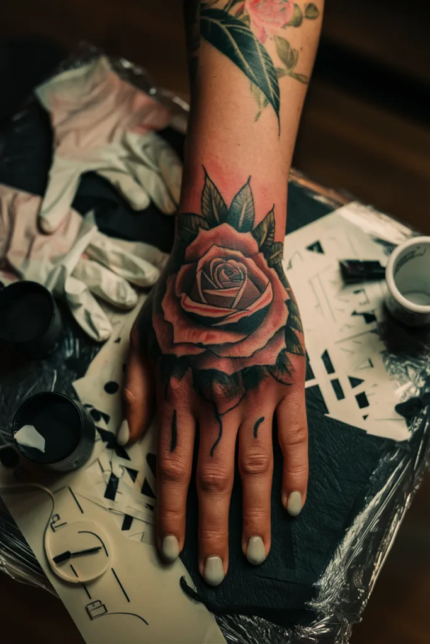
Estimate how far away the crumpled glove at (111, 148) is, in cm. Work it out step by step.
Edge pixels: (56, 75), (56, 230)
True size ≈ 10.2 cm
Apparent size = 230 - 75 = 155 px
Focal length ≈ 830 px
Depth = focal length * true size / apparent size = 830 * 10.2 / 155 = 54.6 cm
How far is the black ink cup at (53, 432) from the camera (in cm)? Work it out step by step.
Edge pixels: (12, 432), (95, 432)
True size ≈ 4.6 cm
Apparent size = 95 - 12 = 83 px
Depth = focal length * true size / apparent size = 830 * 4.6 / 83 = 46.0 cm
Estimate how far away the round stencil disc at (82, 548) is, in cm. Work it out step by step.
Edge pixels: (44, 551), (112, 551)
True size ≈ 3.8 cm
Apparent size = 112 - 44 = 68 px
Depth = focal length * true size / apparent size = 830 * 3.8 / 68 = 46.4 cm
